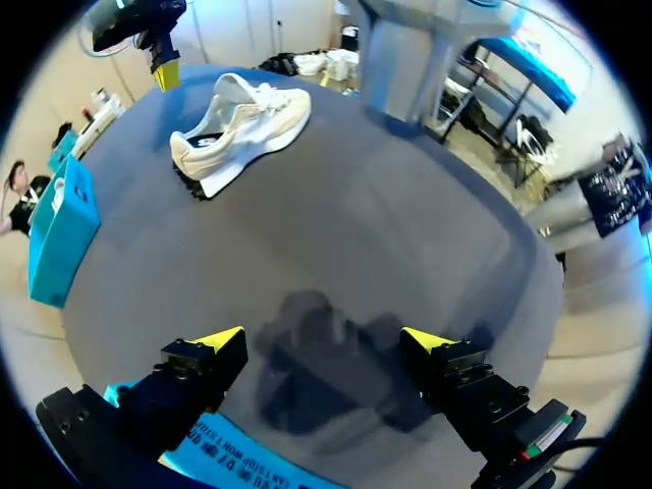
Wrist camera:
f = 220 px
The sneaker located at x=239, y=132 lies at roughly 26.9 centimeters from the camera.
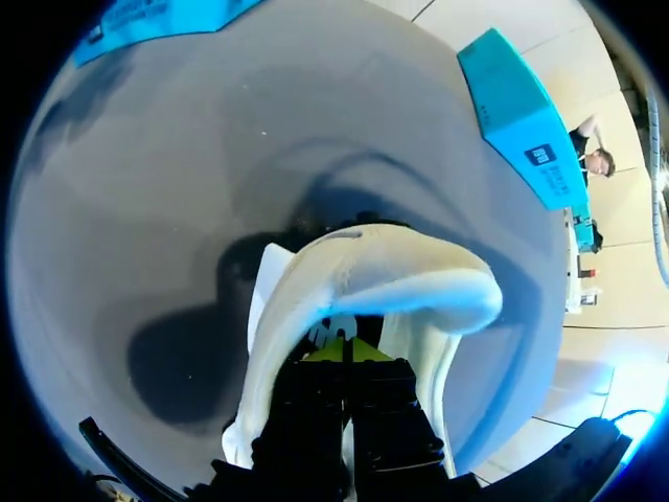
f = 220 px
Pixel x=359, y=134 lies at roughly 17.4 centimeters from the camera.
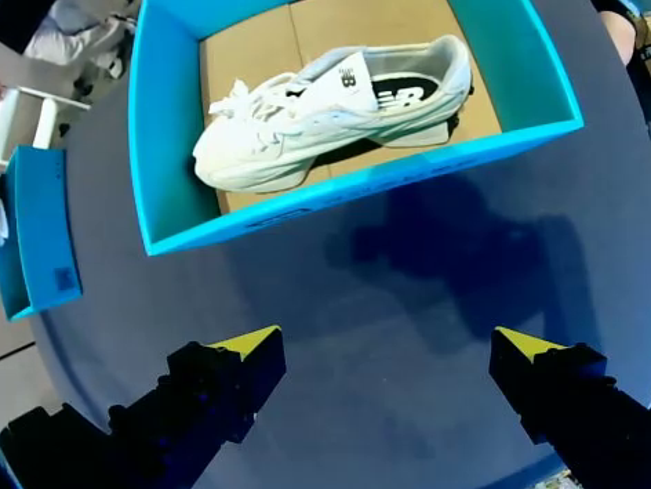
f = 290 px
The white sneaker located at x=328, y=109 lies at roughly 19.3 centimeters from the camera.
